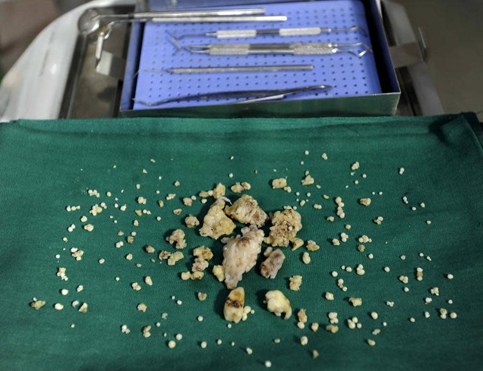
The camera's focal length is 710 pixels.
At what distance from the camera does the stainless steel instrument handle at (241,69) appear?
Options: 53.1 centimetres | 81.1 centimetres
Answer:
53.1 centimetres
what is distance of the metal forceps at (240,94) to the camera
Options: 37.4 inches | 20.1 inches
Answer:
20.1 inches
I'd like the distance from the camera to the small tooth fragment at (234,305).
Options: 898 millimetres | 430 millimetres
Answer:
430 millimetres
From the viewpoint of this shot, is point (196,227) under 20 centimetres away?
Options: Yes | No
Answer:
No
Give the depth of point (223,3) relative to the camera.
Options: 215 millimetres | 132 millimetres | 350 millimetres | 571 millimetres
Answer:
571 millimetres
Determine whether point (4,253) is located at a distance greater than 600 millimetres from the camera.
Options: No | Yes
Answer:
No
